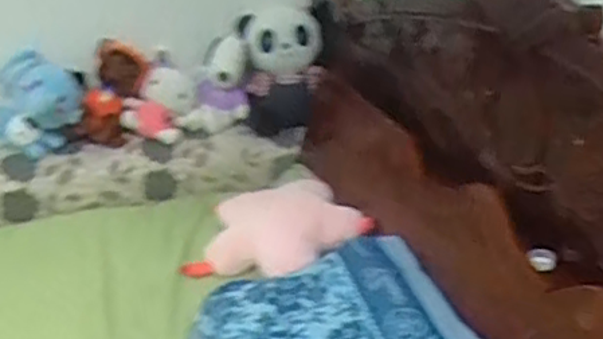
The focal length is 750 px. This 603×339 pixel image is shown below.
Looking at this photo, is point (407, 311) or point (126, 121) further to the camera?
point (126, 121)

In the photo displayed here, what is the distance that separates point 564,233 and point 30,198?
1120mm

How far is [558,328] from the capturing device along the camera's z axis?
1.022 meters

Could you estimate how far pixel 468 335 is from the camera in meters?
1.178

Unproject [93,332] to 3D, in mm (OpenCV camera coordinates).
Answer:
(-356, 279, 1319)

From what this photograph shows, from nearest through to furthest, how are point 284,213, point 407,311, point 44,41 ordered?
point 407,311
point 284,213
point 44,41

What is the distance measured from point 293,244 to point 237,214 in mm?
142

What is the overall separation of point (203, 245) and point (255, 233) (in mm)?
108

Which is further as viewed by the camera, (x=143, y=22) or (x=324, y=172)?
(x=324, y=172)

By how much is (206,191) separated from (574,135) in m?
0.942

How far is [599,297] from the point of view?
0.915 m

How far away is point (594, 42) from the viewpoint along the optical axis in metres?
0.963

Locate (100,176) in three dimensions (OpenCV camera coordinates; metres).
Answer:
(-0.462, 0.016, 1.756)

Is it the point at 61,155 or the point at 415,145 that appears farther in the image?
the point at 61,155

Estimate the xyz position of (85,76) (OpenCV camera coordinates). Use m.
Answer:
(-0.495, -0.214, 1.747)

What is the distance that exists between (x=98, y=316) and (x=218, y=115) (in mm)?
643

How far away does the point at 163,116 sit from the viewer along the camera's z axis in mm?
1784

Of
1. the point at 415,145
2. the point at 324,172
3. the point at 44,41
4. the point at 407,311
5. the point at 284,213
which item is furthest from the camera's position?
the point at 324,172

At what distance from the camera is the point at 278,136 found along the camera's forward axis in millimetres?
1891

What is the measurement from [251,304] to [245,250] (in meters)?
0.191

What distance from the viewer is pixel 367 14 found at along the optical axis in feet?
5.590

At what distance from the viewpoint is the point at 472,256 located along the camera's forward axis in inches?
49.45

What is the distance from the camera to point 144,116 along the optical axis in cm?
176.8
